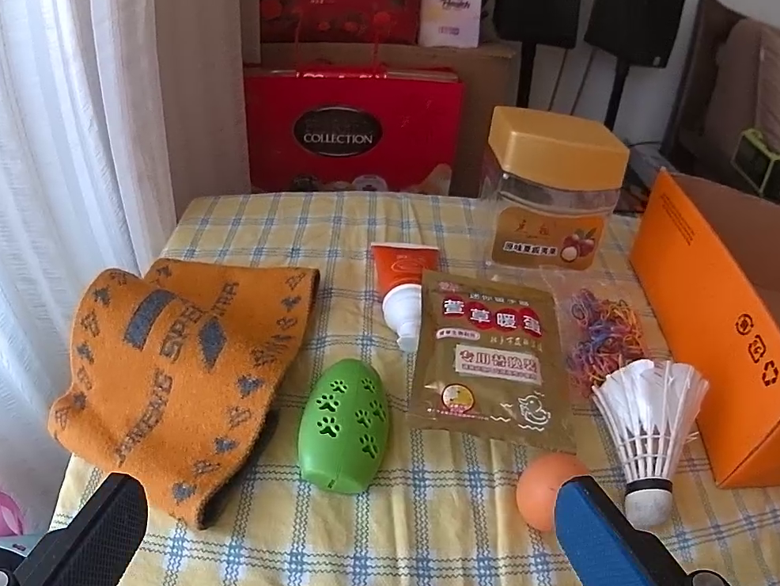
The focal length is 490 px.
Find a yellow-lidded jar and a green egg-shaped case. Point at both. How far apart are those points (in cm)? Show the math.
Yellow-lidded jar: pixel (553, 169), depth ≈ 27.6 cm
Green egg-shaped case: pixel (342, 437), depth ≈ 23.1 cm
Gap in the image plane ≈ 20.2 cm
Depth gap = 27.6 - 23.1 = 4.5 cm
Distance = √(gap in the image plane² + depth gap²) = √(20.2² + 4.5²) = 20.7 cm
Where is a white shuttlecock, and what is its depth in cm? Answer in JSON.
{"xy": [650, 401], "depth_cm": 22.0}
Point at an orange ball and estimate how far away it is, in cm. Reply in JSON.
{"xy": [544, 473], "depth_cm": 20.9}
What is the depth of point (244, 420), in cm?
23.9
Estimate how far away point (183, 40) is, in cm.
40.5
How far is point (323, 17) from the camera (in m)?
0.571
